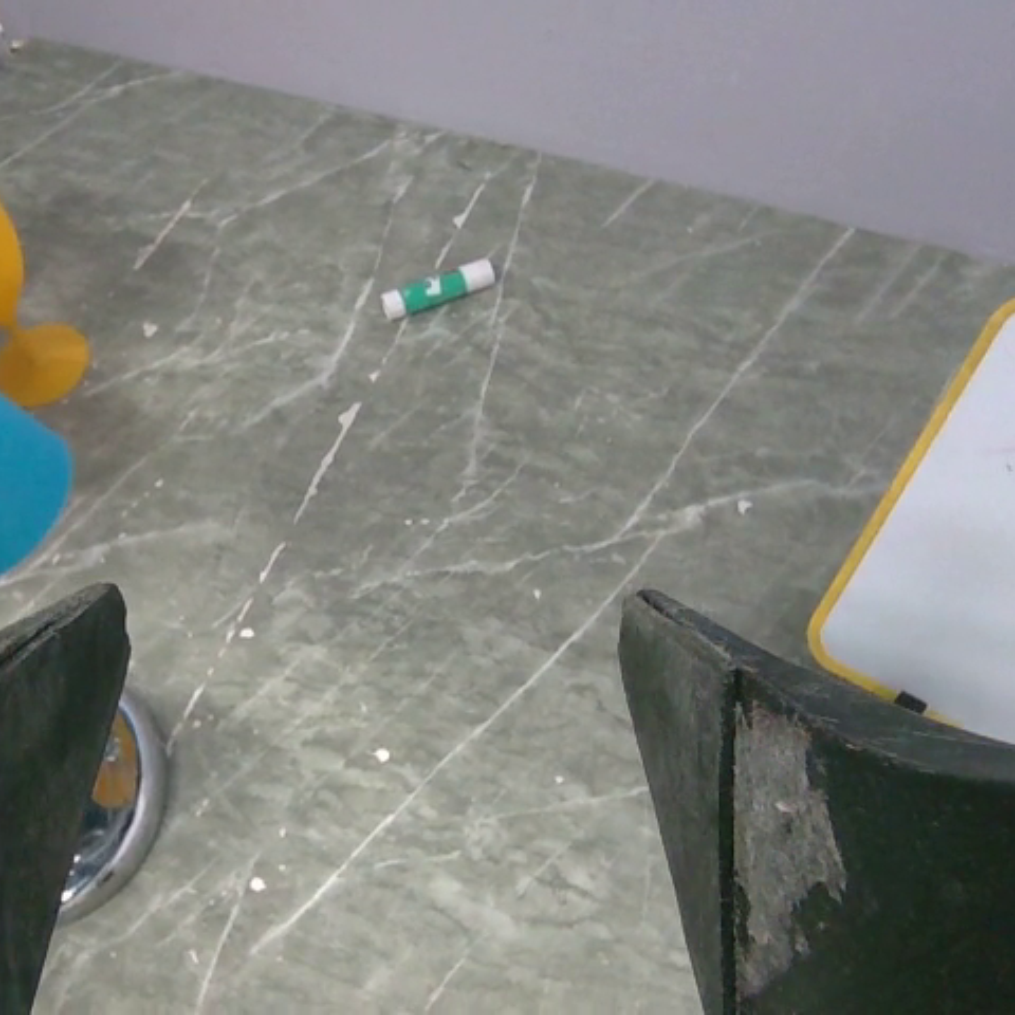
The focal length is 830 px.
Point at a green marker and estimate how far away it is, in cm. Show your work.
Position in the image: (423, 294)
Edges: (383, 308), (493, 270)
Apparent size = sqrt((493 - 383)^2 + (308 - 270)^2) = 116 px
Physical size ≈ 8.4 cm
Depth = focal length * physical size / apparent size = 830 * 8.4 / 116 = 60.1 cm
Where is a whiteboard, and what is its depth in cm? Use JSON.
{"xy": [942, 612], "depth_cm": 41.5}
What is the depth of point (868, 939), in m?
0.071
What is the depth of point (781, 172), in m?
0.596
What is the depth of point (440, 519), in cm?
53.0
